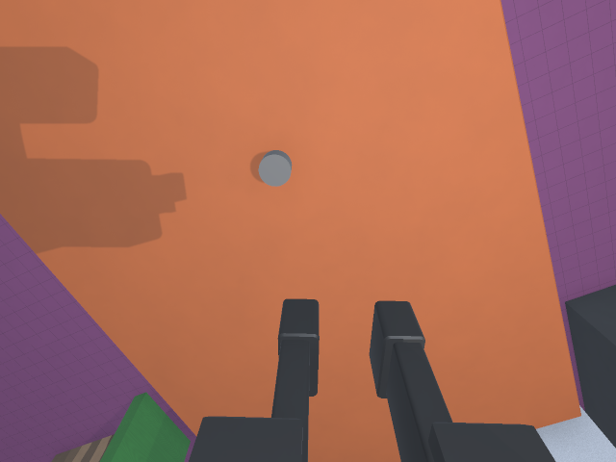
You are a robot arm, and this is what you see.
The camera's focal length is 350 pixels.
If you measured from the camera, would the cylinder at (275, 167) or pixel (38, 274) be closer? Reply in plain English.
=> Of the cylinder at (275, 167) and pixel (38, 274), nearest the camera position is the cylinder at (275, 167).
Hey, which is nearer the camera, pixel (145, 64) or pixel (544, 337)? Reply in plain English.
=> Of the two, pixel (145, 64) and pixel (544, 337), the one nearest the camera is pixel (145, 64).
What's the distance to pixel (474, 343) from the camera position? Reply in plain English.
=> From the lens, pixel (474, 343) is about 433 mm away.
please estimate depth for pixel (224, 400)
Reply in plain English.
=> The range from the camera to pixel (224, 400) is 470 mm.
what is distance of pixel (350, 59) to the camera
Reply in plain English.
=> The range from the camera to pixel (350, 59) is 302 mm.
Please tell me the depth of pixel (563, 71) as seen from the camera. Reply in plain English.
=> Pixel (563, 71) appears at a camera distance of 932 mm.
